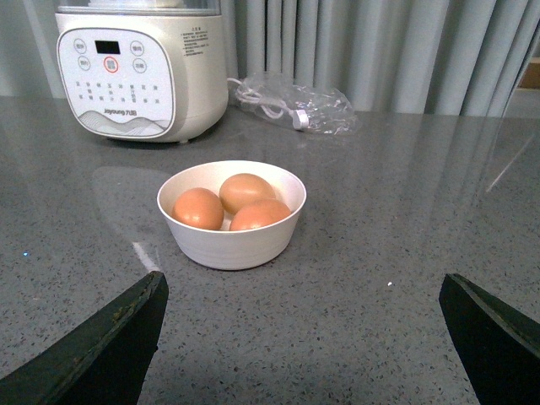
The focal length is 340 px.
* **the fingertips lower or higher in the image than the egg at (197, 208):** Lower
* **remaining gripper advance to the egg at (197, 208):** 14.8 centimeters
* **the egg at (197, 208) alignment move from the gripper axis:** Left 6.5 centimeters, then down 6.2 centimeters
